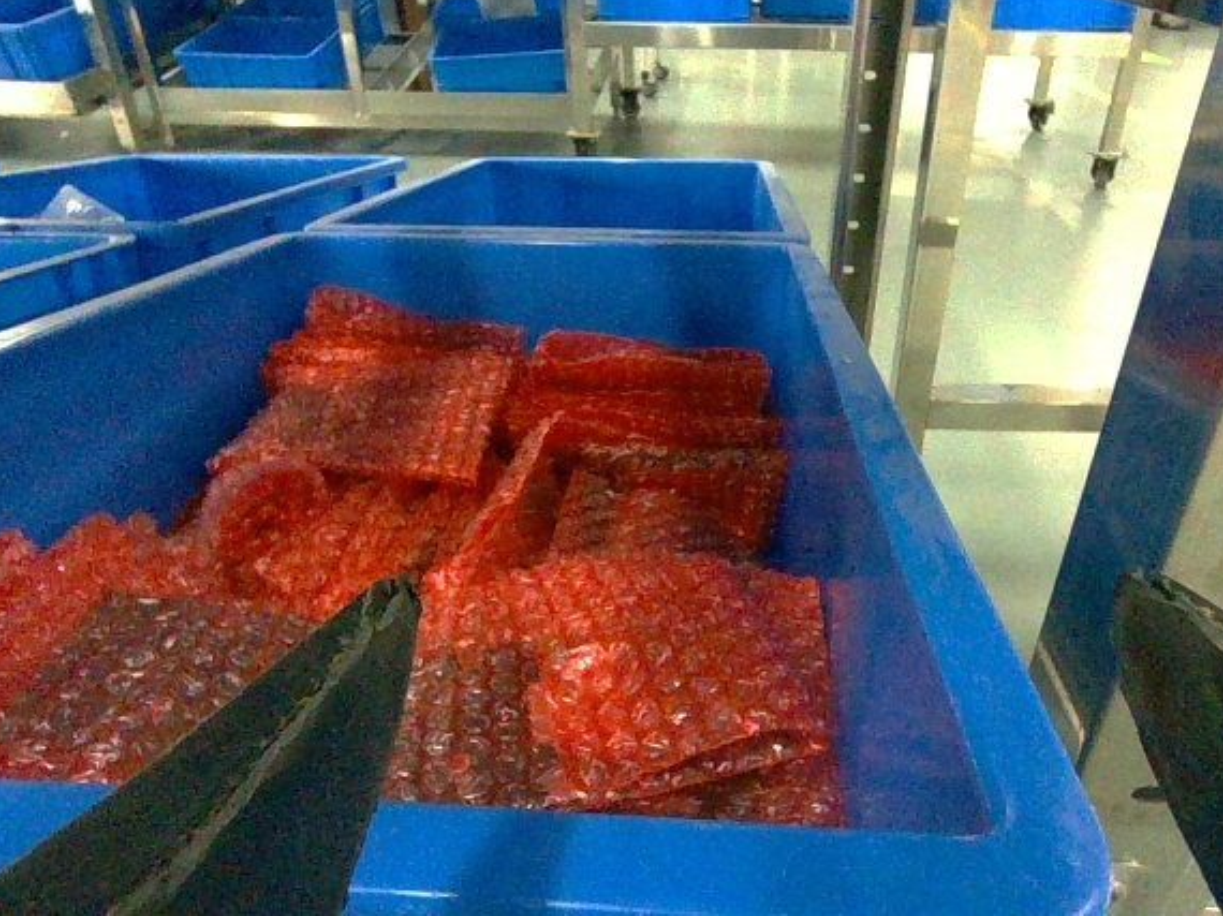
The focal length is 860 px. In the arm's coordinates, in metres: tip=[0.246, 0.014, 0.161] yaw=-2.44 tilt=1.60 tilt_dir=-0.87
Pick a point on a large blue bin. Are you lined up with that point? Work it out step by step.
Large blue bin: pixel (882, 530)
Spot straight below the gripper: (739, 859)
Offset right in the picture ≈ 0.041 m
Offset up in the picture ≈ 0.098 m
Picture right, in the arm's axes = (cos(yaw), sin(yaw)) = (cos(-2.44), sin(-2.44)) = (-0.764, -0.645)
Picture up, in the arm's axes = (-sin(yaw), cos(yaw)) = (0.645, -0.764)
Move = offset right * picture right + offset up * picture up = 0.041 * (-0.764, -0.645) + 0.098 * (0.645, -0.764) = (0.032, -0.101) m
Target = tip + move = (0.246, 0.014) + (0.032, -0.101) = (0.278, -0.087) m
Distance to move = sqrt(0.032^2 + (-0.101)^2) = 0.106 m
Lined up (within 0.02 m)? 0.106 >= 0.02, so no
